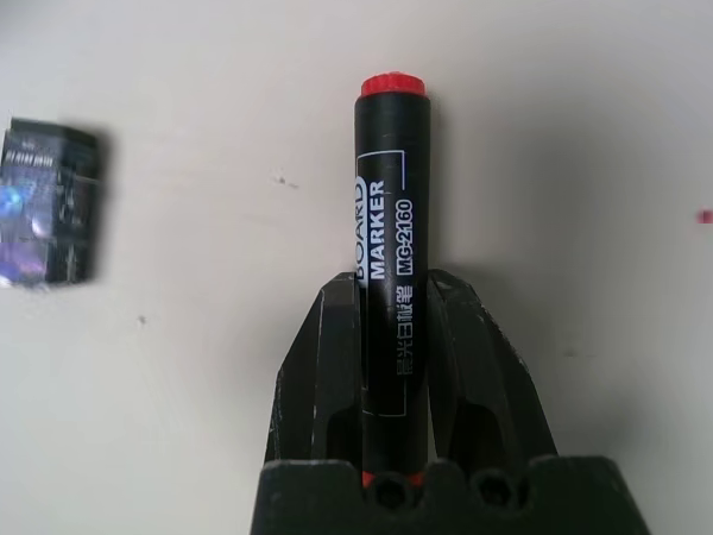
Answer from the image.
Is distance camera to the block at pixel column 46, row 202 smaller than 20 centimetres?
Yep
Quick one: depth of the red marker at pixel column 391, row 202, in cm?
About 11.3 centimetres
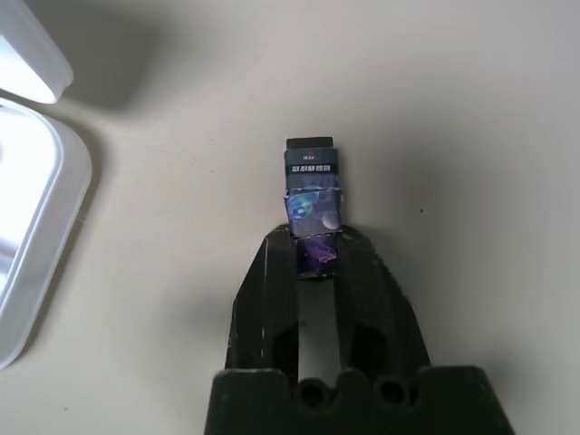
Is distance camera to the small dark block at pixel column 310, row 195 smaller than 5.9 centimetres?
Nope
Quick one: depth of pixel column 308, row 353, in cm?
About 11.8 centimetres
